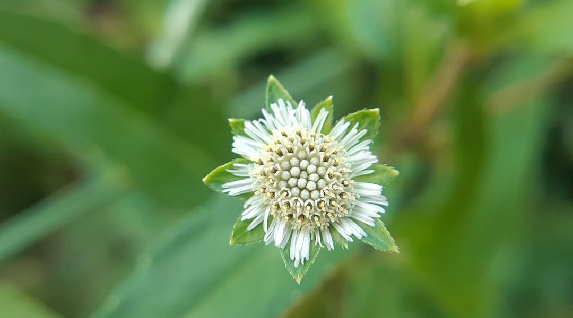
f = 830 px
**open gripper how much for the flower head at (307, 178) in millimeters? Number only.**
11

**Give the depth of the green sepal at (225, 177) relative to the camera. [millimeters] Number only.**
43

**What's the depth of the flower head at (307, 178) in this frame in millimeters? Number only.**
43

